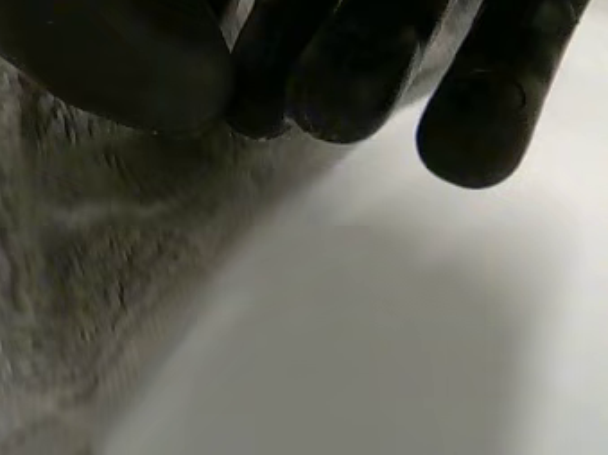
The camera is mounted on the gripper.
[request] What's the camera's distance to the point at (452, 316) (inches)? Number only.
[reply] 8.9
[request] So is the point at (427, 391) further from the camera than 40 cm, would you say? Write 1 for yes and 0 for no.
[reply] 0
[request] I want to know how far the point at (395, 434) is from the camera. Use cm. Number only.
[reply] 19.1
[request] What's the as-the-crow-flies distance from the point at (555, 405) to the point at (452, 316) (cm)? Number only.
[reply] 3.8
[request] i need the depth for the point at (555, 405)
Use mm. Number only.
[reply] 209
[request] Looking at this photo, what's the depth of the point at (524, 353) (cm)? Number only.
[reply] 22.1
